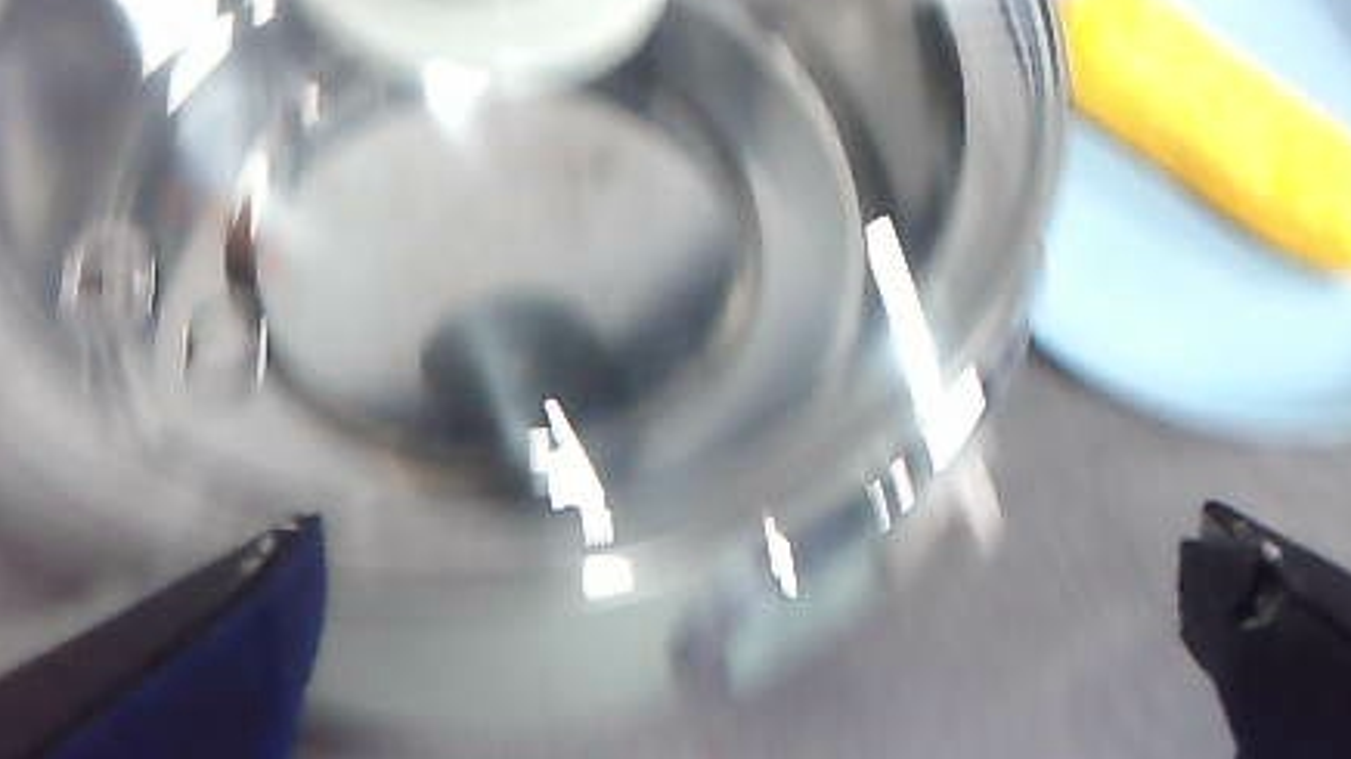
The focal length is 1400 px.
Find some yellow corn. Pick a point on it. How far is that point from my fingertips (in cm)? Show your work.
Where the fingertips would meet: pixel (759, 555), depth ~ 13.3 cm
Yellow corn: pixel (1160, 82), depth ~ 43.3 cm
Forward = object depth - fingertip depth = 43.3 - 13.3 = 30.0 cm
Right of the fingertips ~ 12.3 cm
Down from the fingertips ~ -8.5 cm
Distance = sqrt(forward**2 + right**2 + down**2) = sqrt(30.0**2 + 12.3**2 + (-8.5)**2) = 33.5 cm
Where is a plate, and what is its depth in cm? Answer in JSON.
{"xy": [1166, 308], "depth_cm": 43.1}
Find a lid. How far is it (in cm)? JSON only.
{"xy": [444, 82], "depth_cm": 25.7}
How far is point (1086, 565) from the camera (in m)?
0.396
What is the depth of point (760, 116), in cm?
39.7
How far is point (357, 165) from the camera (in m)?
0.370
